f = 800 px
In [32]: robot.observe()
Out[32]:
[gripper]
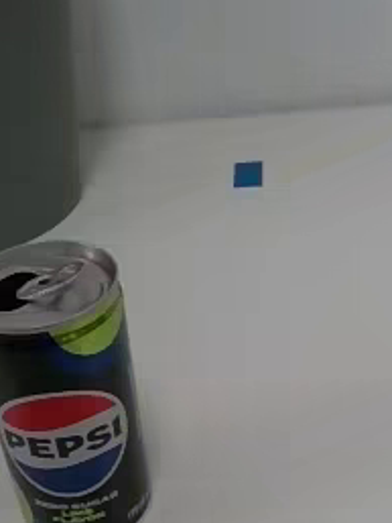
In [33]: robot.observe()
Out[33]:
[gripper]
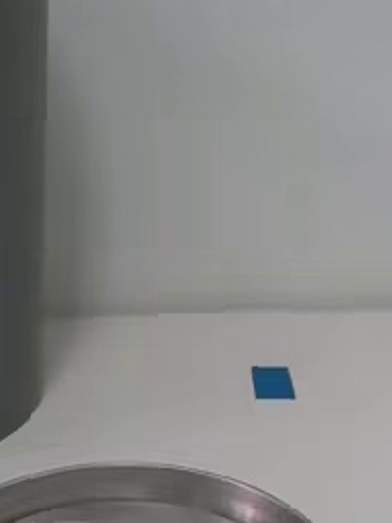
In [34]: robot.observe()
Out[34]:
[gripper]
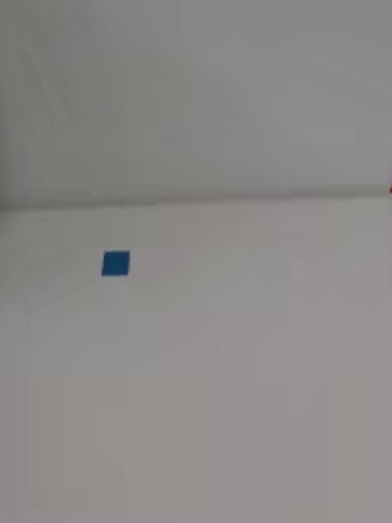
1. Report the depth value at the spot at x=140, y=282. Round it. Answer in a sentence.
From where the picture was taken, the spot at x=140, y=282 is about 54 centimeters away.
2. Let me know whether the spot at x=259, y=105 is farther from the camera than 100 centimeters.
no
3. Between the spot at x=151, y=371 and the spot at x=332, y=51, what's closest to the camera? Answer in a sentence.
Between the spot at x=151, y=371 and the spot at x=332, y=51, the lens is nearest to the spot at x=151, y=371.
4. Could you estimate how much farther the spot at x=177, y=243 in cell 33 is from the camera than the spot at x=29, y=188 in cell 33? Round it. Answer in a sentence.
Subtracting the depth of the spot at x=29, y=188 in cell 33 from that of the spot at x=177, y=243 in cell 33 gives 15 centimeters.
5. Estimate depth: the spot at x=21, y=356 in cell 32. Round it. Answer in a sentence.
The image puts the spot at x=21, y=356 in cell 32 at a depth of 24 centimeters.
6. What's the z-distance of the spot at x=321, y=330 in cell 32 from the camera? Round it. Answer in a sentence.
The image puts the spot at x=321, y=330 in cell 32 at a depth of 39 centimeters.
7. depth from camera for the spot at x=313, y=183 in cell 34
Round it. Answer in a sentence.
The spot at x=313, y=183 in cell 34 has a depth from the camera of 67 centimeters.
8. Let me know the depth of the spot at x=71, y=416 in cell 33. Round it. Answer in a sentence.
The spot at x=71, y=416 in cell 33 appears at a camera distance of 36 centimeters.
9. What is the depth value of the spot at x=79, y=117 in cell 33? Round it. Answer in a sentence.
The depth at the spot at x=79, y=117 in cell 33 is 45 centimeters.
